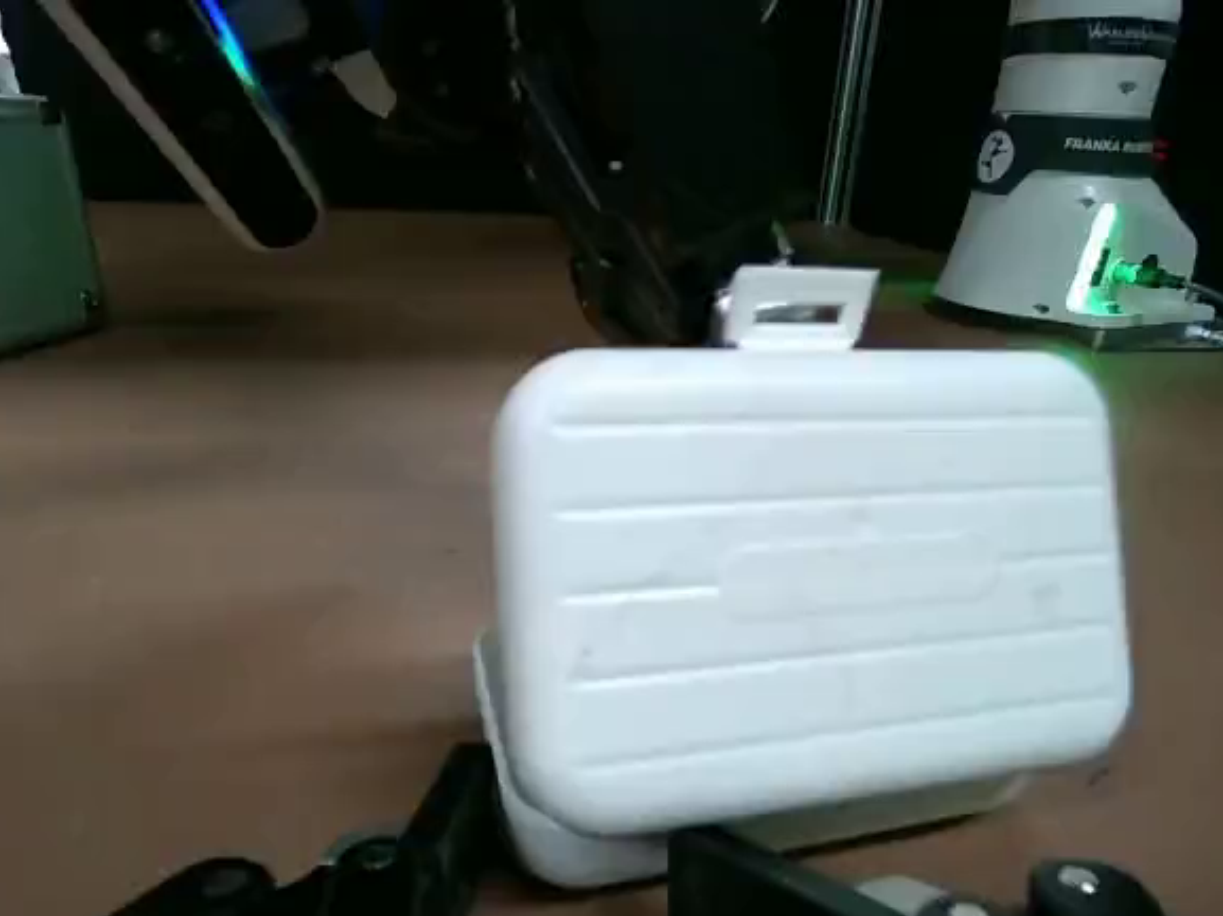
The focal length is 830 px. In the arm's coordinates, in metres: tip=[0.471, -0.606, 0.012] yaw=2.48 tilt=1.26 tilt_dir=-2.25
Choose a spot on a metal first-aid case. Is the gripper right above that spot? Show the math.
Metal first-aid case: at (810, 588)
Where the gripper would land: (592, 833)
Offset right in the image ≈ 0.029 m
Offset up in the image ≈ -0.023 m, ignoring height (the point only appears above the landing spot because of the viewpoint)
Image right, in the arm's axes = (cos(yaw), sin(yaw)) = (cos(2.48), sin(2.48)) = (-0.789, 0.614)
Image up, in the arm's axes = (-sin(yaw), cos(yaw)) = (-0.614, -0.789)
Move = offset right × image right + offset up × image up = 0.029 × (-0.789, 0.614) + (-0.023) × (-0.614, -0.789) = (-0.009, 0.036) m
Goal = tip + move = (0.471, -0.606) + (-0.009, 0.036) = (0.462, -0.570) m
Distance to move = √((-0.009)² + 0.036²) = 0.037 m
Lined up (within 0.02 m)? 0.037 ≥ 0.02, so no
